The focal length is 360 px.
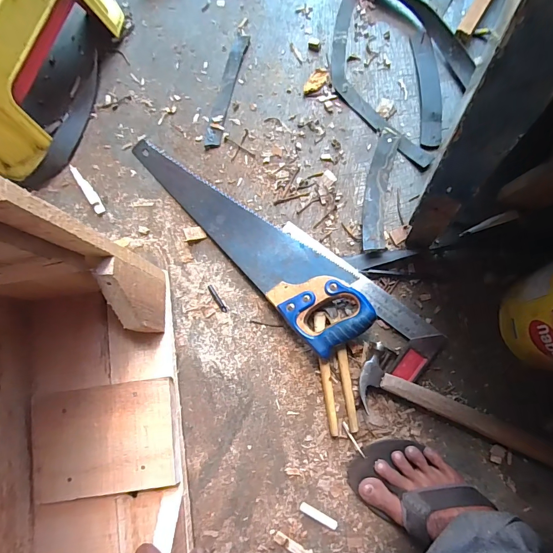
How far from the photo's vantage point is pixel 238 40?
68.3cm

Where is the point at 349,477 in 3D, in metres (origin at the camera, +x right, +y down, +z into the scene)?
(0.106, 0.291, 0.495)

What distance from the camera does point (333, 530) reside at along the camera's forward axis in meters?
0.482

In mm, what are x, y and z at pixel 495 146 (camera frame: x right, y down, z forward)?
(192, -112, 314)

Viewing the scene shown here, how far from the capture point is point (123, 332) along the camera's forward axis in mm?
572

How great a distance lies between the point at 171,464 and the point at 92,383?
0.553 ft

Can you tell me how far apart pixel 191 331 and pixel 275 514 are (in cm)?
29.9

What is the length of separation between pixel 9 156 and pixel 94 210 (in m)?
0.149

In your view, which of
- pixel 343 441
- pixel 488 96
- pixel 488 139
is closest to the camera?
pixel 488 96

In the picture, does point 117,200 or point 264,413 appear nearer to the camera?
point 264,413

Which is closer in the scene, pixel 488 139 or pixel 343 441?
pixel 488 139

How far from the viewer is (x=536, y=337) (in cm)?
42.9

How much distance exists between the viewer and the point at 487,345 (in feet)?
1.683

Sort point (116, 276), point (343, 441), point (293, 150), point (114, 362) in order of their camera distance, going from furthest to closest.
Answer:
1. point (293, 150)
2. point (114, 362)
3. point (343, 441)
4. point (116, 276)

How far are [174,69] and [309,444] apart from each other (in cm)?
67.3

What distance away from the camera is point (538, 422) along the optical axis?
480 mm

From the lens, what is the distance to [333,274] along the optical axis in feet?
1.742

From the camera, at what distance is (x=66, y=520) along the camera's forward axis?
0.510 metres

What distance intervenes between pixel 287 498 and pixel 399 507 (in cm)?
15.9

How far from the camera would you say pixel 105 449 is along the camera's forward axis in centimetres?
51.1

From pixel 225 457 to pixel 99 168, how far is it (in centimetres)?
51.9

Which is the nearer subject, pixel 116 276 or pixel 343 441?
pixel 116 276

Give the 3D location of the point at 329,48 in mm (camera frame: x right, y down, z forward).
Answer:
(94, -386, 654)
